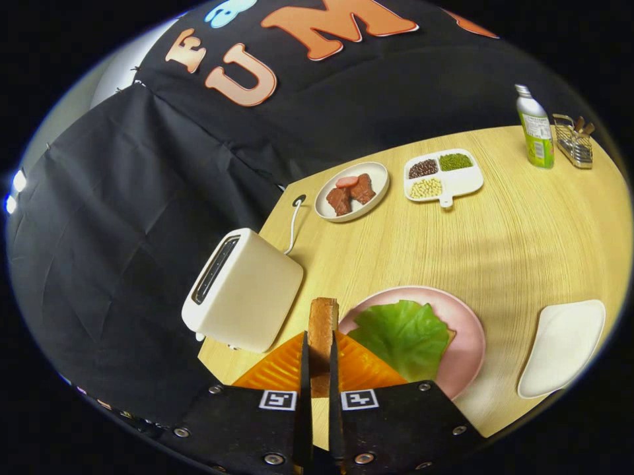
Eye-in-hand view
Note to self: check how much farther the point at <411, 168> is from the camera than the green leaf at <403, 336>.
218 mm
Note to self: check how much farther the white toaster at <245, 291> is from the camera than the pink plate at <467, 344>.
164 mm
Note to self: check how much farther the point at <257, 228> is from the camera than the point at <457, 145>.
712 mm
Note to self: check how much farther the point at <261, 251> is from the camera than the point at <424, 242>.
48 mm
